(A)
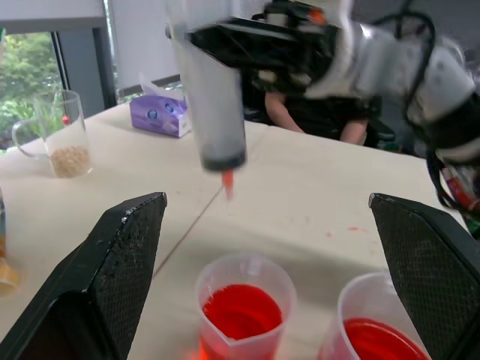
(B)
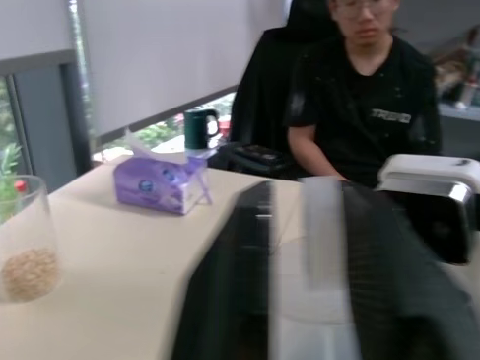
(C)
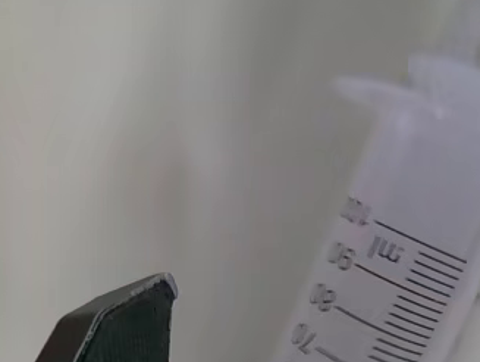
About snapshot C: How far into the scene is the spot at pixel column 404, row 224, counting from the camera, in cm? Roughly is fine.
11 centimeters
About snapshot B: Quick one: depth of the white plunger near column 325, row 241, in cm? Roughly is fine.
9 centimeters
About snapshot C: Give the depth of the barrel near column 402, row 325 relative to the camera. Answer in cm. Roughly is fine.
12 centimeters
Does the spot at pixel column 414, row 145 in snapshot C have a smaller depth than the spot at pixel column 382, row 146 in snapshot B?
yes
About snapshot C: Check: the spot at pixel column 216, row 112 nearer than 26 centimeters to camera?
yes
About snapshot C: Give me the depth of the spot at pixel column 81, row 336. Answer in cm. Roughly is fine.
7 centimeters
